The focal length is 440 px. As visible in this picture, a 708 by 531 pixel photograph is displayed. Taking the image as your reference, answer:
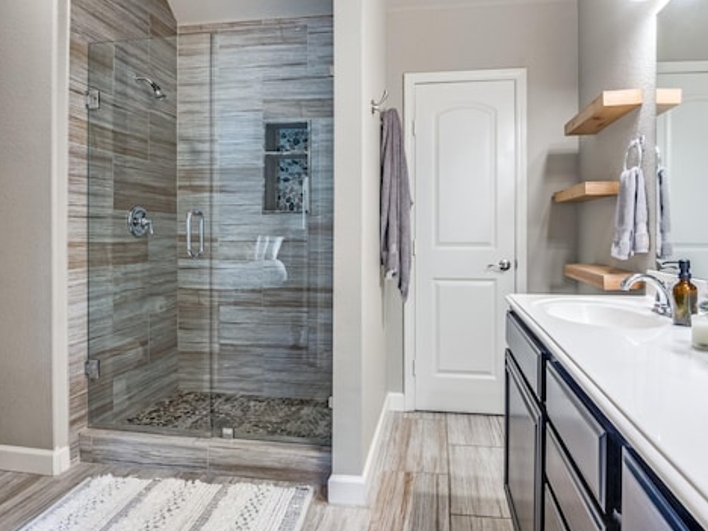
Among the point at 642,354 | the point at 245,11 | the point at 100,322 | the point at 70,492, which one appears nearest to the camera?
the point at 642,354

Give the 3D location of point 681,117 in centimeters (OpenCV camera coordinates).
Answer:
(116, -53, 147)

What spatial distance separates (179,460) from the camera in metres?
2.18

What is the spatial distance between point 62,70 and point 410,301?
225cm

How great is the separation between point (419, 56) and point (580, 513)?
2.70 meters

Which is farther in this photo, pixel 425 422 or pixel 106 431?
pixel 425 422

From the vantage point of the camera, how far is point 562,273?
275 centimetres

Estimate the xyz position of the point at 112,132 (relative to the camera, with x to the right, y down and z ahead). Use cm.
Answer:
(-130, -73, 245)

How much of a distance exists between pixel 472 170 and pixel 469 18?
3.20 ft

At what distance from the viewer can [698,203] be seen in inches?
55.5

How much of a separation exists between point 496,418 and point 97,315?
2411 millimetres

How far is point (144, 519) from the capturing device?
182 cm

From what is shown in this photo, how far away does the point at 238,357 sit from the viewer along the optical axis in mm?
2728

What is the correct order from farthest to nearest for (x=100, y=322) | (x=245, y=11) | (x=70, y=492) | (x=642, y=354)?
(x=245, y=11), (x=100, y=322), (x=70, y=492), (x=642, y=354)

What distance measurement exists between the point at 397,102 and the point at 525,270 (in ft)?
4.54

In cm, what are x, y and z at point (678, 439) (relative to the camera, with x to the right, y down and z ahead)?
(44, 24, 59)

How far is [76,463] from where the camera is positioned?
2.26 metres

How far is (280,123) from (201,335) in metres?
1.36

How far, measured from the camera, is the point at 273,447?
6.90ft

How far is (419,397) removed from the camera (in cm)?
296

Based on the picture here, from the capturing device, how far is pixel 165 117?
271 cm

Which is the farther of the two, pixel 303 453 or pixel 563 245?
pixel 563 245
